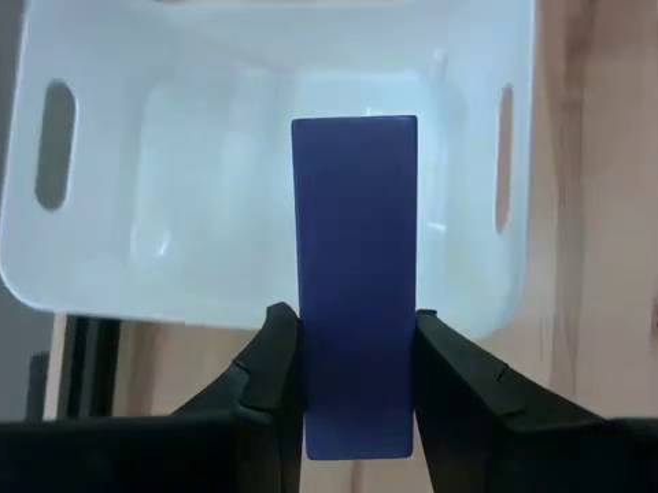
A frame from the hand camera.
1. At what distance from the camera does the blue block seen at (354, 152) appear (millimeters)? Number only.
84
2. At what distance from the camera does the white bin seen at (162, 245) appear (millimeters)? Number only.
242
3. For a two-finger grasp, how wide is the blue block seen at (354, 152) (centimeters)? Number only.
2.3
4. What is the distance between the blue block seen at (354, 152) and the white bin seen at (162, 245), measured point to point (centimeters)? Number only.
18.4
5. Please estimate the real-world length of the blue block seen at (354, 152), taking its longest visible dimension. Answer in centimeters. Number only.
7.2
